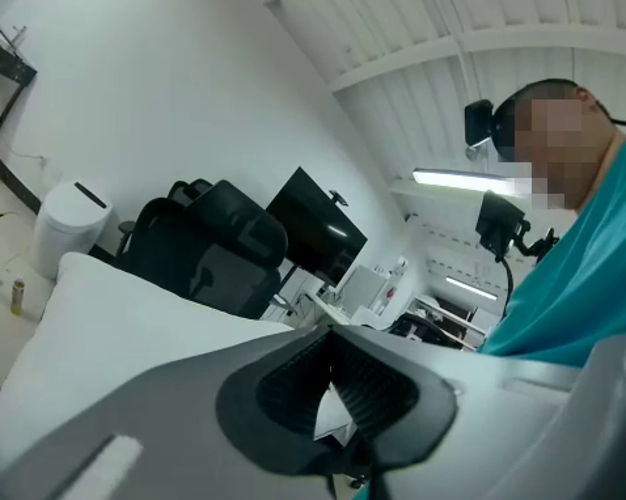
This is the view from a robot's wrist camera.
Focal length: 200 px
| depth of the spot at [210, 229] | 0.54 m |
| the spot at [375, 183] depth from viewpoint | 2.58 m |
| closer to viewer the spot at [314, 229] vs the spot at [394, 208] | the spot at [314, 229] |
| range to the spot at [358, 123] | 2.15 m |
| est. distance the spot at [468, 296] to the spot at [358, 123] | 5.14 m |
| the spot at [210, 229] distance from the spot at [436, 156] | 2.31 m |
